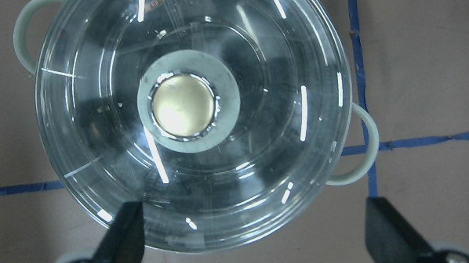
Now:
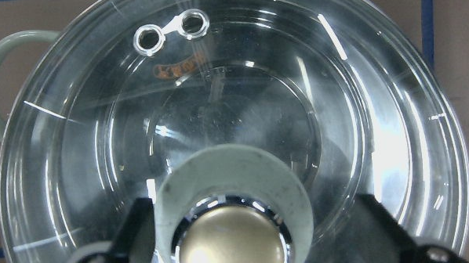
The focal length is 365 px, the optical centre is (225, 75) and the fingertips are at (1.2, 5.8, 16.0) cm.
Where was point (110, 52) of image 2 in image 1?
[103, 4]
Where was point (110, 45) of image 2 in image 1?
[104, 0]
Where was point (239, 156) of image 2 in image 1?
[189, 57]
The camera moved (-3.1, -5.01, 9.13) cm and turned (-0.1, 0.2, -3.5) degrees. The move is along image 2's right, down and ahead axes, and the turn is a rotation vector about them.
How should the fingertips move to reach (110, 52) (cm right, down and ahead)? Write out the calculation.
Match in image 1: (103, 4)
Lens distortion: small
With the camera's turn undone = (103, 4) rotated by (0.1, -0.2, 3.5) degrees = (106, -4)
Shift in y = -4 − 52 = -56 px
Pixels from centre = -4 − 75 = -79 px
Depth = (focal length × move down − pixels from centre × move ahead) / shift = (365 × (-5.01) − (-79) × 9.13) / (-56) = (-1828.65 − (-721.27)) / (-56) = -1107.38 / (-56) = 19.8 cm
Right of the camera = (x − centre x) × depth / focal length = (110 − 225) × 19.8 / 365 = -6.2 cm
Down from the camera = (y − centre y) × depth / focal length = (52 − 75) × 19.8 / 365 = -1.2 cm
From the fingertips = (right, down, depth) − fingertips = (-6.2, -1.2, 19.8) − (1.2, 5.8, 16.0) = (-7.4, -7.0, 3.8) cm
If I closed now, would that point be between the fingertips? no
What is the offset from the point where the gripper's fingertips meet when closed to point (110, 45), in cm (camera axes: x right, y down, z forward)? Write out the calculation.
Match in image 1: (104, 0)
Lens distortion: small
With the camera's turn undone = (104, 0) rotated by (0.1, -0.2, 3.5) degrees = (107, -8)
Shift in y = -8 − 45 = -53 px
Pixels from centre = -8 − 75 = -83 px
Depth = (focal length × move down − pixels from centre × move ahead) / shift = (365 × (-5.01) − (-83) × 9.13) / (-53) = (-1828.65 − (-757.79)) / (-53) = -1070.86 / (-53) = 20.2 cm
Right of the camera = (x − centre x) × depth / focal length = (110 − 225) × 20.2 / 365 = -6.4 cm
Down from the camera = (y − centre y) × depth / focal length = (45 − 75) × 20.2 / 365 = -1.7 cm
From the fingertips = (right, down, depth) − fingertips = (-6.4, -1.7, 20.2) − (1.2, 5.8, 16.0) = (-7.6, -7.5, 4.2) cm
If I closed now, would that point be between the fingertips? no
